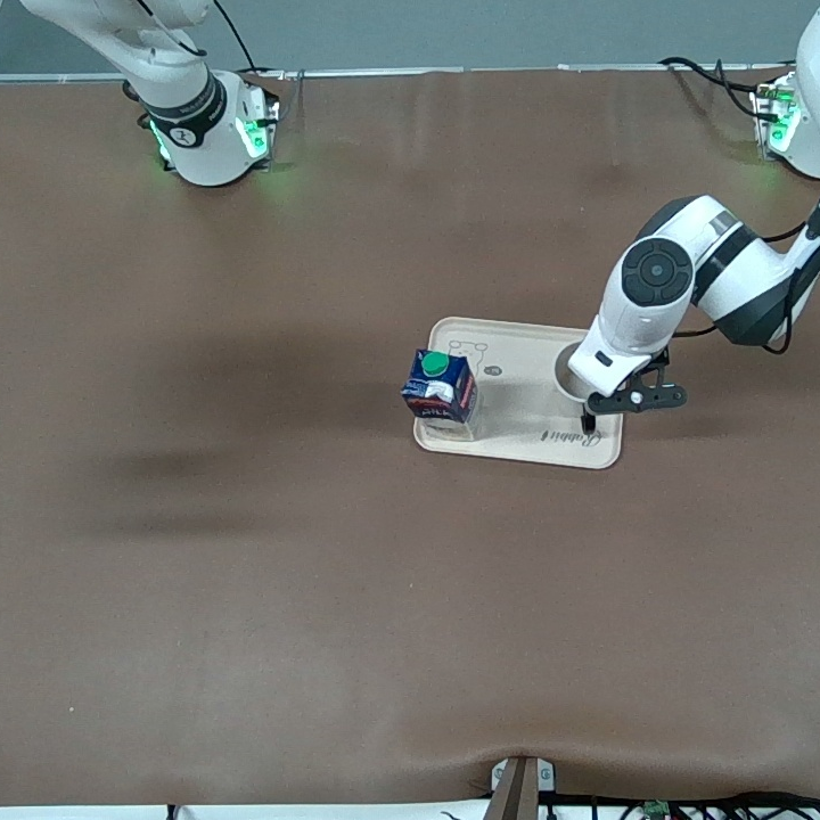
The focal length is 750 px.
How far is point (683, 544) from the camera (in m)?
1.051
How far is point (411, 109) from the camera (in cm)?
132.4
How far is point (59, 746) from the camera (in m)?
0.979
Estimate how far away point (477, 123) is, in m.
1.305
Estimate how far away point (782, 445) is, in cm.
110.0
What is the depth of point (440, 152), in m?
1.285
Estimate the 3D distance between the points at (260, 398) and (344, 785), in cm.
55.9
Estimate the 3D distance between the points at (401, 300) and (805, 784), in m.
0.885
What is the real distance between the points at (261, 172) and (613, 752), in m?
1.065
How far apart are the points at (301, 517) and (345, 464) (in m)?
0.099
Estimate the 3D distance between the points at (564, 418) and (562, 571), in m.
0.224
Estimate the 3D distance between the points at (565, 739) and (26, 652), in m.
0.737
